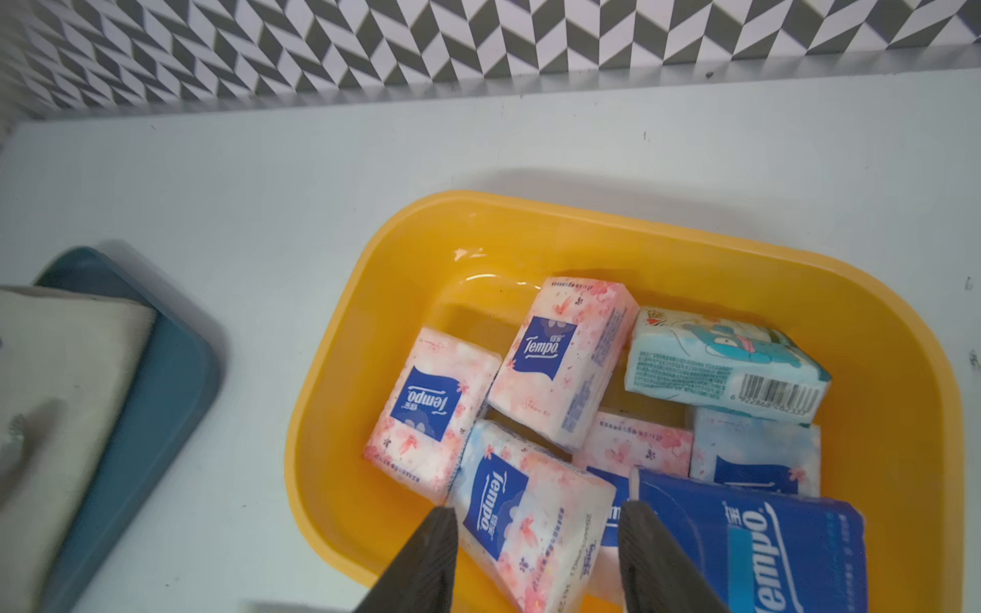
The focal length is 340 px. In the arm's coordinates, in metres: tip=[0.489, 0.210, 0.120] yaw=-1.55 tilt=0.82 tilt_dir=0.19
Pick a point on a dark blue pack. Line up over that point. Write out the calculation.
Dark blue pack: pixel (753, 546)
Spot straight below the gripper: (538, 493)
Gap right in the image ≈ 0.072 m
Gap up in the image ≈ -0.011 m
Image right, in the arm's axes = (cos(yaw), sin(yaw)) = (cos(-1.55), sin(-1.55)) = (0.021, -1.000)
Image up, in the arm's axes = (-sin(yaw), cos(yaw)) = (1.000, 0.021)
Move = gap right × image right + gap up × image up = 0.072 × (0.021, -1.000) + (-0.011) × (1.000, 0.021) = (-0.009, -0.072) m
Goal = tip + move = (0.489, 0.210) + (-0.009, -0.072) = (0.480, 0.138) m
Length of the move = √((-0.009)² + (-0.072)²) = 0.073 m
Already lined up (within 0.02 m)? 0.073 ≥ 0.02, so no
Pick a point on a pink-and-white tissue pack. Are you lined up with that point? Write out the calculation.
Pink-and-white tissue pack: pixel (526, 526)
Spot straight below the gripper: (538, 493)
Gap right in the image ≈ -0.005 m
Gap up in the image ≈ -0.011 m
Image right, in the arm's axes = (cos(yaw), sin(yaw)) = (cos(-1.55), sin(-1.55)) = (0.021, -1.000)
Image up, in the arm's axes = (-sin(yaw), cos(yaw)) = (1.000, 0.021)
Move = gap right × image right + gap up × image up = -0.005 × (0.021, -1.000) + (-0.011) × (1.000, 0.021) = (-0.011, 0.005) m
Goal = tip + move = (0.489, 0.210) + (-0.011, 0.005) = (0.478, 0.215) m
Length of the move = √((-0.011)² + 0.005²) = 0.012 m
Lined up (within 0.02 m)? 0.012 < 0.02, so yes
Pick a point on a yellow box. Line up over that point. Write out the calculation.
Yellow box: pixel (530, 229)
Spot straight below the gripper: (538, 493)
Gap right in the image ≈ -0.001 m
Gap up in the image ≈ 0.114 m
Image right, in the arm's axes = (cos(yaw), sin(yaw)) = (cos(-1.55), sin(-1.55)) = (0.021, -1.000)
Image up, in the arm's axes = (-sin(yaw), cos(yaw)) = (1.000, 0.021)
Move = gap right × image right + gap up × image up = -0.001 × (0.021, -1.000) + 0.114 × (1.000, 0.021) = (0.114, 0.003) m
Goal = tip + move = (0.489, 0.210) + (0.114, 0.003) = (0.603, 0.213) m
Length of the move = √(0.114² + 0.003²) = 0.114 m
Already lined up (within 0.02 m)? 0.114 ≥ 0.02, so no
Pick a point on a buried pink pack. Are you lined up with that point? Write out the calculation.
Buried pink pack: pixel (631, 447)
Spot straight below the gripper: (538, 493)
Gap right in the image ≈ 0.041 m
Gap up in the image ≈ 0.017 m
Image right, in the arm's axes = (cos(yaw), sin(yaw)) = (cos(-1.55), sin(-1.55)) = (0.021, -1.000)
Image up, in the arm's axes = (-sin(yaw), cos(yaw)) = (1.000, 0.021)
Move = gap right × image right + gap up × image up = 0.041 × (0.021, -1.000) + 0.017 × (1.000, 0.021) = (0.018, -0.041) m
Goal = tip + move = (0.489, 0.210) + (0.018, -0.041) = (0.507, 0.169) m
Length of the move = √(0.018² + (-0.041)²) = 0.045 m
Lined up (within 0.02 m)? 0.045 ≥ 0.02, so no
